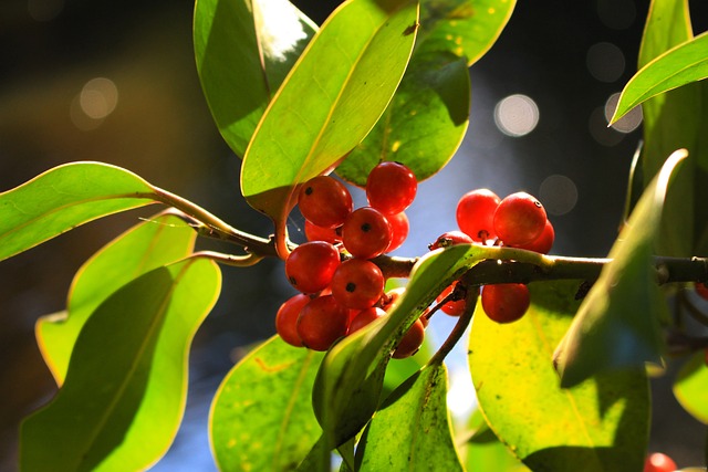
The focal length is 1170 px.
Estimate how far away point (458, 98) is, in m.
0.23
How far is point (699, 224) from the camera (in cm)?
23.9
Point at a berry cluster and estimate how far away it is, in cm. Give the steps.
Location: (346, 259)
Edge pixels: (318, 349), (379, 164)
Apparent size = sqrt((379 - 318)^2 + (349 - 164)^2) = 195 px
Physical size: about 3.4 cm
Depth = focal length * physical size / apparent size = 1170 * 3.4 / 195 = 20.4 cm
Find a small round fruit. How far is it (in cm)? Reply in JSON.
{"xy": [519, 219], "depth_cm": 20.2}
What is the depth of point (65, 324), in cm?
26.7
